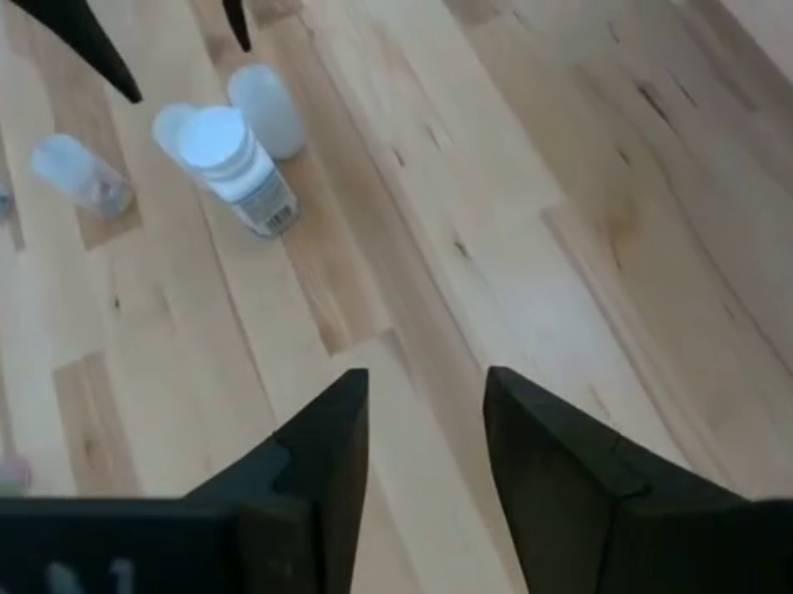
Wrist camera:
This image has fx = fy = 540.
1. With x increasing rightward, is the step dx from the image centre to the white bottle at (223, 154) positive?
no
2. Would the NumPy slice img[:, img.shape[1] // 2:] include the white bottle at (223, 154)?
no
